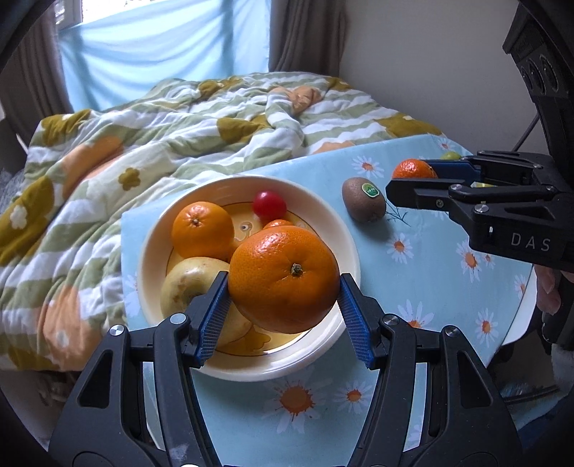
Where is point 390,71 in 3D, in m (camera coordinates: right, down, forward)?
(0.550, -0.775, 0.873)

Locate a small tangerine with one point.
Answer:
(278, 223)

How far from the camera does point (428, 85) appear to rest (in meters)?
0.73

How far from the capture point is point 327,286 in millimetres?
98

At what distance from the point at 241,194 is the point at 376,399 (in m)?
0.23

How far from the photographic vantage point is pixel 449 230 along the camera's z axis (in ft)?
0.85

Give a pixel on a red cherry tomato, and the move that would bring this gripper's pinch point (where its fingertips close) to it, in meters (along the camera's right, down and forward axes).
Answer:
(270, 205), offset (-0.015, -0.049, 0.094)

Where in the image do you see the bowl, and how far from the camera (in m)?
(330, 225), 0.217 m

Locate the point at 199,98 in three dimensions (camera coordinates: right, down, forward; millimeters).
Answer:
(-384, -539, 832)

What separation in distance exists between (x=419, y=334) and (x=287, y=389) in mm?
136

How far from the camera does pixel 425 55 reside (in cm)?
64.6

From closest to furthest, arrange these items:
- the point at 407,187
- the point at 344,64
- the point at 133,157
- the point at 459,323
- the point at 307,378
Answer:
the point at 407,187 → the point at 307,378 → the point at 459,323 → the point at 133,157 → the point at 344,64

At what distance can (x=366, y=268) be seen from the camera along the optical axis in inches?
8.69

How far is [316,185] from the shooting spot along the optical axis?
0.944 feet

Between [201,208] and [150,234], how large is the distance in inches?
2.39

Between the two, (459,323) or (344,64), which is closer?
(459,323)

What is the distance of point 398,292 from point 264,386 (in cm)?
16.2

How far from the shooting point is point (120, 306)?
1.020ft

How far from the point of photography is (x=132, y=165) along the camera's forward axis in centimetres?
49.1

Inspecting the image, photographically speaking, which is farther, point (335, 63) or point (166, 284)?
point (335, 63)

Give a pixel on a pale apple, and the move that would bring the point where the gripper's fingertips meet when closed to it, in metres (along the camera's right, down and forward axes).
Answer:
(194, 287), offset (-0.059, 0.009, 0.000)
